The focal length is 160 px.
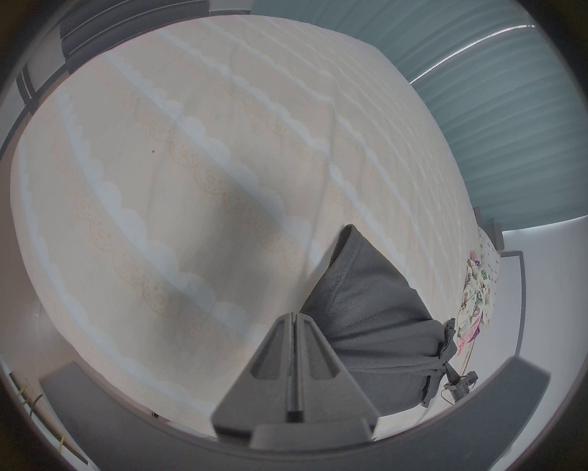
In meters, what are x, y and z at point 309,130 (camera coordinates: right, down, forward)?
(0.016, -0.105, 0.141)

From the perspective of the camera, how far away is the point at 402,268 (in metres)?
0.185

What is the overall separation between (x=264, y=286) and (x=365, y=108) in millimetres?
299

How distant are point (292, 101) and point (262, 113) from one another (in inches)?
1.78

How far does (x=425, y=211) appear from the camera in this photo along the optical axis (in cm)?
24.5

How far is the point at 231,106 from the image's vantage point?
0.109 meters

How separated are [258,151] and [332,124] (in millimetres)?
105

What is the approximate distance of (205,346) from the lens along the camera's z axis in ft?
0.270

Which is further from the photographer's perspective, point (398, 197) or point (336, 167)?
point (398, 197)

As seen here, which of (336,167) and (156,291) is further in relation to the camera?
(336,167)

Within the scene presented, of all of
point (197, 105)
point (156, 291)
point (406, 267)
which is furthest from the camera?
point (406, 267)

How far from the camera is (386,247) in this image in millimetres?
172

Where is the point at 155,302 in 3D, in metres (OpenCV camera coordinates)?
(-0.084, 0.041, 0.073)

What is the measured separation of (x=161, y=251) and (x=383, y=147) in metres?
0.288

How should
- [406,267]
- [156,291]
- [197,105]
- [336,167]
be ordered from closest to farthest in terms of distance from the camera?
[156,291] → [197,105] → [336,167] → [406,267]

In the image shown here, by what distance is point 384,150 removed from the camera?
0.202 metres

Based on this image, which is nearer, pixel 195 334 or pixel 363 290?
pixel 195 334

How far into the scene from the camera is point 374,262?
14.9 cm

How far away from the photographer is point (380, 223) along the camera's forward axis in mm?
171

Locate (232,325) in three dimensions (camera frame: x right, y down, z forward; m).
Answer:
(-0.040, 0.059, 0.093)

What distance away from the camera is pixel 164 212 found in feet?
0.270

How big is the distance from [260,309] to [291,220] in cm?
6.8

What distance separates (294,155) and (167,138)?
0.336 ft
